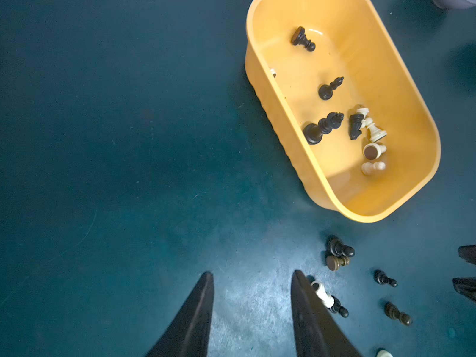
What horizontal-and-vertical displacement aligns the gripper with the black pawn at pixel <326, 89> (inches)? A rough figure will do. 4 inches to the right and 2 inches up.
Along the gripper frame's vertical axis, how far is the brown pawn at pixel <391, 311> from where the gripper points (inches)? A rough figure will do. 7 inches down.
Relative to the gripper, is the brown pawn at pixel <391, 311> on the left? No.
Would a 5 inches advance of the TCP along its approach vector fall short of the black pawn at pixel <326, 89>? Yes.
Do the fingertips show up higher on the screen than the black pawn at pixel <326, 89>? No.
